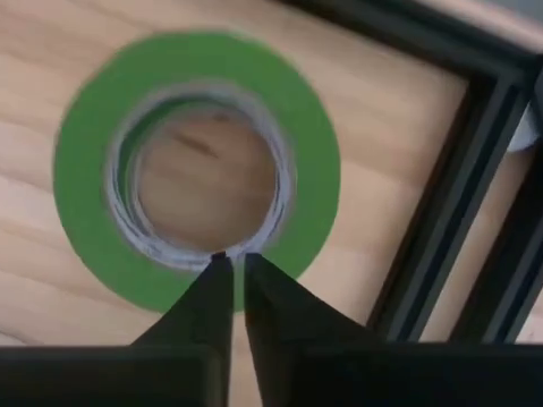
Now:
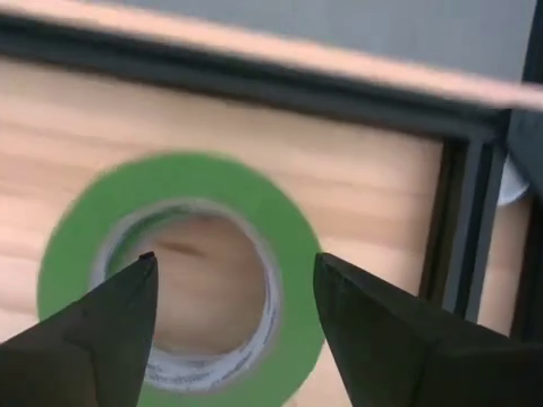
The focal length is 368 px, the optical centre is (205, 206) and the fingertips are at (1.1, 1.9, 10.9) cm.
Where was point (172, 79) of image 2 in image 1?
out of view
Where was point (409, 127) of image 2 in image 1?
[444, 55]
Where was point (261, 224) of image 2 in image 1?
[288, 122]
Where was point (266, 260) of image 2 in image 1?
[285, 159]
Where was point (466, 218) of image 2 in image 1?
[474, 158]
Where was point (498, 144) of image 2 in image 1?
[524, 89]
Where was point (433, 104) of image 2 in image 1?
[473, 35]
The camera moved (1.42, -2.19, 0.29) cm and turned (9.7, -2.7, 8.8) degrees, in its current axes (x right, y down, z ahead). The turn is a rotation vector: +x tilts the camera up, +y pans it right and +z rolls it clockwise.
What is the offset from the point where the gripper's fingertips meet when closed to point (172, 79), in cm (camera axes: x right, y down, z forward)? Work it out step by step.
Match in image 1: out of view, so can't triangulate
Estimated depth ≈ 18.6 cm
Right of the camera = (x - centre x) * depth / focal length = (172 - 205) * 18.6 / 368 = -1.7 cm
Down from the camera = (y - centre y) * depth / focal length = (79 - 206) * 18.6 / 368 = -6.4 cm
Offset = (right, down, depth) - fingertips = (-1.7, -6.4, 18.6) - (1.1, 1.9, 10.9) = (-2.8, -8.3, 7.7) cm
Would the fingertips close on that exact spot? no
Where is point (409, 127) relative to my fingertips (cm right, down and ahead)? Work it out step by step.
Match in image 1: (444, 55)
Lens distortion: small
With the camera's turn undone = (444, 55) rotated by (-9.7, 2.7, -8.8) degrees = (433, 86)
Shift in y = 86 - 127 = -41 px
Pixels from centre = 86 - 206 = -120 px
Depth = (focal length * move down - pixels from centre * move ahead) / shift = (368 * (-2.19) - (-120) * 0.29) / (-41) = (-805.92 - (-34.8)) / (-41) = -771.12 / (-41) = 18.8 cm
Right of the camera = (x - centre x) * depth / focal length = (409 - 205) * 18.8 / 368 = 10.4 cm
Down from the camera = (y - centre y) * depth / focal length = (127 - 206) * 18.8 / 368 = -4.0 cm
Offset = (right, down, depth) - fingertips = (10.4, -4.0, 18.8) - (1.1, 1.9, 10.9) = (9.3, -5.9, 7.9) cm
Would the fingertips close on that exact spot? no
